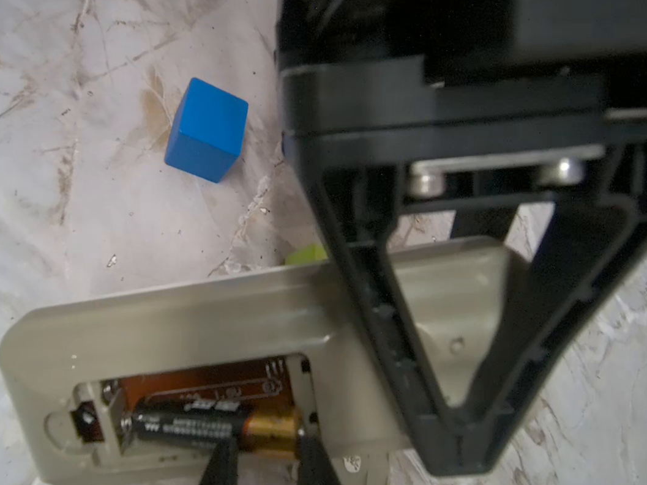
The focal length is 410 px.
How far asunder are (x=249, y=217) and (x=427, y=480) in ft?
0.53

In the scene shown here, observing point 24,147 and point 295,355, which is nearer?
point 295,355

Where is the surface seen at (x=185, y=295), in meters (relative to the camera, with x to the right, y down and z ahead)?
(-0.033, 0.012, 0.093)

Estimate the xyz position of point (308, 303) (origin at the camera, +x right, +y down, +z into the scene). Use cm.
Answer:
(-0.4, 1.3, 9.4)

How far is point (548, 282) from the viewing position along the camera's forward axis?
87 millimetres

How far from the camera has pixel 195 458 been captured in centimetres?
10.2

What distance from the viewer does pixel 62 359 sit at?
90 millimetres

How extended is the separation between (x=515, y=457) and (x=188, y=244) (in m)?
0.23

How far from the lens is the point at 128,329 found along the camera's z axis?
0.09 m

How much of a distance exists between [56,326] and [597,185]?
0.11 m

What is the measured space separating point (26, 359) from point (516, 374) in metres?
0.11

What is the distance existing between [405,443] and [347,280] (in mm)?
53

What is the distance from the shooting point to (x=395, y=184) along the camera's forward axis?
66mm

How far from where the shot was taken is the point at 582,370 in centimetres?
34.3

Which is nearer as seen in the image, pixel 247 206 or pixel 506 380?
pixel 506 380

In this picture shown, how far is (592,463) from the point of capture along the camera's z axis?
1.041ft

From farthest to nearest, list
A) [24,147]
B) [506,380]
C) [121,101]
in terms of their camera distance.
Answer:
[121,101] > [24,147] > [506,380]

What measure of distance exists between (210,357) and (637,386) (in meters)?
0.41

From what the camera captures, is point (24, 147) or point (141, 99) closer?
point (24, 147)

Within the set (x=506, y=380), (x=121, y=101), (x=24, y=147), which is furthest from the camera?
(x=121, y=101)

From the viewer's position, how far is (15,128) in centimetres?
16.0

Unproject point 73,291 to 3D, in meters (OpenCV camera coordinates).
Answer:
(-0.103, 0.019, 0.158)

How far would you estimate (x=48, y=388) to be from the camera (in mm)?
91
